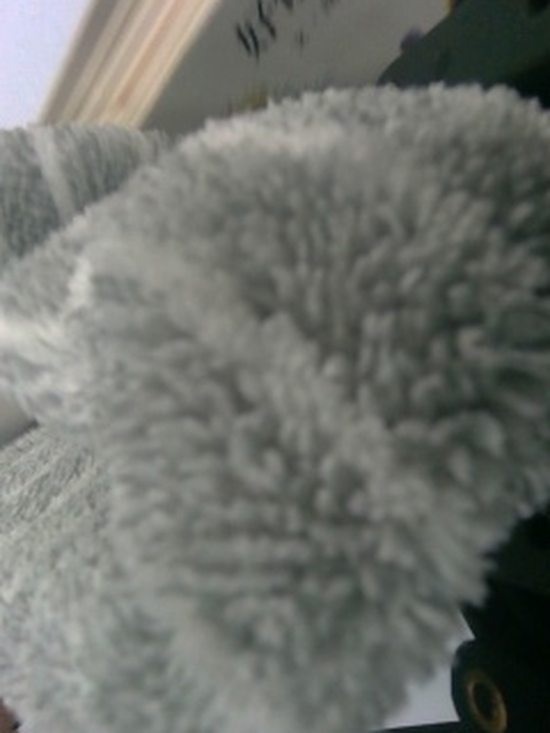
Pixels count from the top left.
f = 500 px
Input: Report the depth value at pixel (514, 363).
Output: About 4.9 centimetres
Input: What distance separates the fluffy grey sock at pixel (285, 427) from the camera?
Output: About 4.8 centimetres
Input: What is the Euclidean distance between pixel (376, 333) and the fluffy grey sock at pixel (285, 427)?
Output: About 1.3 centimetres
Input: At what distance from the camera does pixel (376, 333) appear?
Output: About 4.9 centimetres
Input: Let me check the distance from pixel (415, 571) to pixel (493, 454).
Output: About 1.4 centimetres
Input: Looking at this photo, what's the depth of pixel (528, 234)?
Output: About 5.1 centimetres
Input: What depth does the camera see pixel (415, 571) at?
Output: About 4.7 centimetres
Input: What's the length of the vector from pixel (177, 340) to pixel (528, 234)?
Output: About 3.7 centimetres
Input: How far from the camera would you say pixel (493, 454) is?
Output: About 4.8 centimetres
